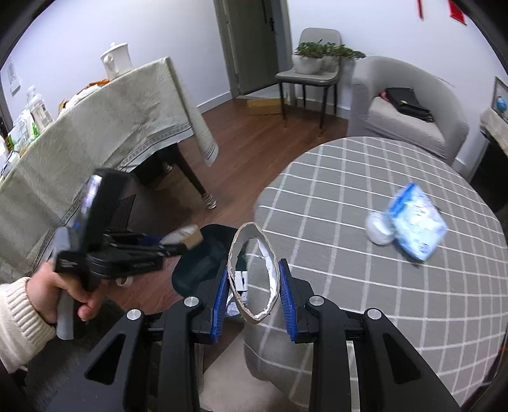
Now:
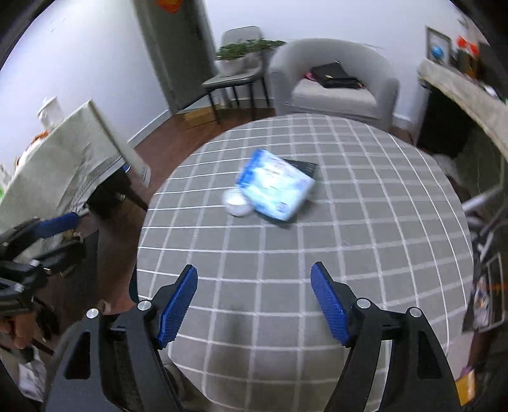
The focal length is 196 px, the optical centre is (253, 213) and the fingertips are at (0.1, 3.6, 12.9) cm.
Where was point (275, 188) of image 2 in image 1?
[419, 227]
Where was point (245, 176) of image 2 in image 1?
[396, 206]
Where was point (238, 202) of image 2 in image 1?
[384, 231]
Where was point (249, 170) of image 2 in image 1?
[401, 202]
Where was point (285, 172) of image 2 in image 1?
[430, 214]
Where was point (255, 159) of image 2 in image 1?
[408, 192]
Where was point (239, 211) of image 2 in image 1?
[382, 240]
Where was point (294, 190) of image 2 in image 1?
[435, 233]
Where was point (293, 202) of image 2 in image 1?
[433, 245]
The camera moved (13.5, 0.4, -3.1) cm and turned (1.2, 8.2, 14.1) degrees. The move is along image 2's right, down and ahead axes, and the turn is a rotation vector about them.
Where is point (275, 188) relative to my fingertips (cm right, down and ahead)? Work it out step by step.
Same point in image 1: (419, 227)
Lens distortion: too large to triangulate
Depth ≈ 21.1 cm
Right of the camera = (x - centre x) · depth / focal length = (275 - 253) · 21.1 / 196 = 2.4 cm
Down from the camera = (y - centre y) · depth / focal length = (188 - 213) · 21.1 / 196 = -2.7 cm
Offset = (right, down, depth) - fingertips = (2.4, -2.7, 21.1) - (0.1, 3.6, 12.9) = (2.3, -6.3, 8.2) cm
Would closing now pinch that exact spot? no
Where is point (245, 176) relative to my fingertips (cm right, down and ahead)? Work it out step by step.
Same point in image 1: (396, 206)
Lens distortion: too large to triangulate
Depth ≈ 22.3 cm
Right of the camera ≈ -1.0 cm
Down from the camera ≈ -4.4 cm
Offset = (right, down, depth) - fingertips = (-1.0, -4.4, 22.3) - (0.1, 3.6, 12.9) = (-1.1, -8.0, 9.4) cm
Would closing now pinch that exact spot? no
